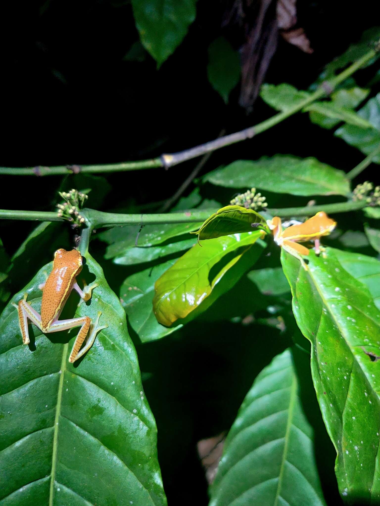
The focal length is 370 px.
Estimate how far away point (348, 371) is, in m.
0.111
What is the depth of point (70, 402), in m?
0.114
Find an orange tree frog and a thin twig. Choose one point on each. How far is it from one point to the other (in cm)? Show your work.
Orange tree frog: at (58, 302), depth ≈ 12.7 cm
Thin twig: at (188, 179), depth ≈ 21.5 cm
Offset across the image ≈ 7.3 cm
Depth offset = 21.5 - 12.7 = 8.8 cm
Distance = sqrt(offset across the image^2 + depth offset^2) = sqrt(7.3^2 + 8.8^2) = 11.4 cm
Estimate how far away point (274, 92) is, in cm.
19.7
